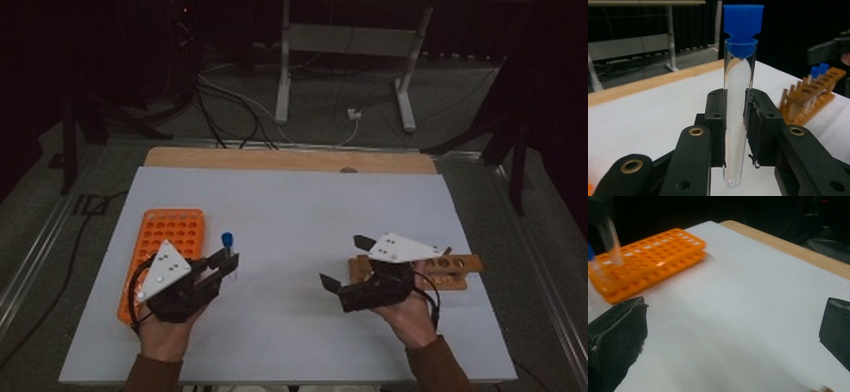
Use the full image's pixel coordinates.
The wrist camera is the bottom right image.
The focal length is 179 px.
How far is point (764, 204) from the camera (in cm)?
143.6
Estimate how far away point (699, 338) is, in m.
0.278
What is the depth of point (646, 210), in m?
1.063
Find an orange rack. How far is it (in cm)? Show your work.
Position in the image: (655, 257)
Endpoints: (592, 284), (705, 243)
Size in the image = sqrt((705 - 592)^2 + (284 - 243)^2) = 120 px
True size: about 23.7 cm
Depth = focal length * true size / size in the image = 179 * 23.7 / 120 = 35.4 cm
